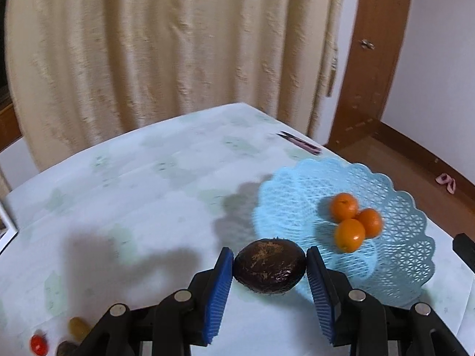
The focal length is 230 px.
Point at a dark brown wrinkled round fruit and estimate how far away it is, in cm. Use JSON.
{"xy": [268, 271], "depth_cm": 11.1}
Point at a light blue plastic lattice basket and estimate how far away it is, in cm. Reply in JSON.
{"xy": [400, 257], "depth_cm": 23.4}
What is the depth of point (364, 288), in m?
0.216
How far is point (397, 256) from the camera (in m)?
0.238
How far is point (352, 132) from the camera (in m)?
1.834
